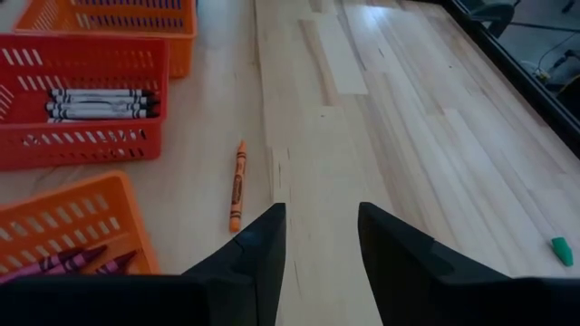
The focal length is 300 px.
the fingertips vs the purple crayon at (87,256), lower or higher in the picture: higher
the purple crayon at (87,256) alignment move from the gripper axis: left: 14.8 centimeters and down: 7.1 centimeters
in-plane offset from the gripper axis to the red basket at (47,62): left: 22.8 centimeters and up: 4.9 centimeters
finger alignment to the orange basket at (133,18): left: 19.9 centimeters and up: 9.6 centimeters
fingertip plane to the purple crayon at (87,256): 6.5 centimeters
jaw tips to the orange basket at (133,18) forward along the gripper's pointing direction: 28.9 centimeters
